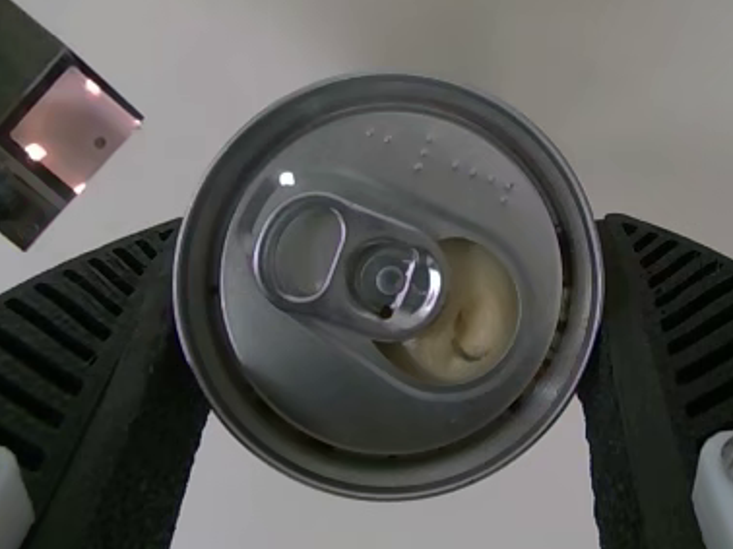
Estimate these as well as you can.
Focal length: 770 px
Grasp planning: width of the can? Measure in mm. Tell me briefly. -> 54 mm, roughly.
